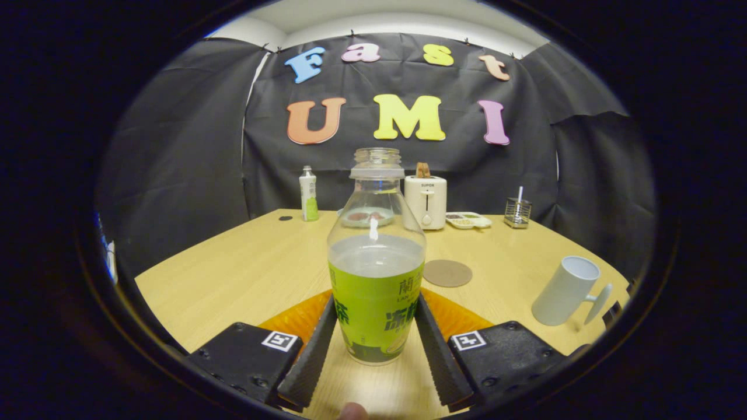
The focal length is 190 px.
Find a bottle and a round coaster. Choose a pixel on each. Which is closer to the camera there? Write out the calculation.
Bottle: at (377, 238), depth: about 9.8 cm
Round coaster: at (447, 273), depth: about 28.8 cm
Compare the depths: 9.8 < 28.8
Closer to the camera: bottle
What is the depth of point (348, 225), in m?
0.103
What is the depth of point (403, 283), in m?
0.096
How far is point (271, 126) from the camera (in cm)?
74.4
